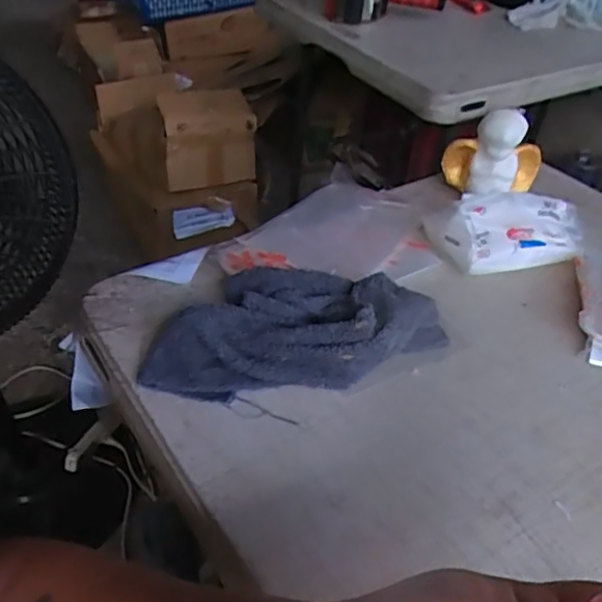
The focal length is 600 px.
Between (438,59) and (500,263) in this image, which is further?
(438,59)

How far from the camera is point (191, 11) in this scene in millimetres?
1949

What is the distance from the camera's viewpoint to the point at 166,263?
21.08 inches

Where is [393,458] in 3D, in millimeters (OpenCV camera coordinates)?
(61, 103, 391)

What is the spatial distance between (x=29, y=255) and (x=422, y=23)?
2.769 feet

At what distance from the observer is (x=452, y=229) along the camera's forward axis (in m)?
0.560

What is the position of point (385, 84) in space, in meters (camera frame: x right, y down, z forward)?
(0.139, -0.356, 0.979)

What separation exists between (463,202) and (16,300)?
57.3cm

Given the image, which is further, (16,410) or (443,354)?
(16,410)

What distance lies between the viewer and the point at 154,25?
1.956m

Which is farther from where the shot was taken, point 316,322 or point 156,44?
point 156,44

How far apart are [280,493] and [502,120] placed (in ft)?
1.452

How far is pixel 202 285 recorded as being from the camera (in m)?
0.517

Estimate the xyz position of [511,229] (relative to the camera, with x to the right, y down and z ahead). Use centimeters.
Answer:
(20.2, -6.8, 57.3)

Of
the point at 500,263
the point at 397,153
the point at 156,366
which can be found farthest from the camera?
the point at 397,153

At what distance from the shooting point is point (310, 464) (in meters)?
0.386

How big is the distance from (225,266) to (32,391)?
1.046 meters

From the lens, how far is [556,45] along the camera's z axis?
1.181 meters

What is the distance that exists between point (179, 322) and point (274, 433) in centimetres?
11.3

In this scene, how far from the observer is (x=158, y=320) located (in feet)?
1.574

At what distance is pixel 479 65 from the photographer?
118.9 cm

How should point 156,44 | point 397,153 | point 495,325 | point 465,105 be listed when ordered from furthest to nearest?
1. point 156,44
2. point 397,153
3. point 465,105
4. point 495,325

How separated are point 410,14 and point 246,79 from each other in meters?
0.826
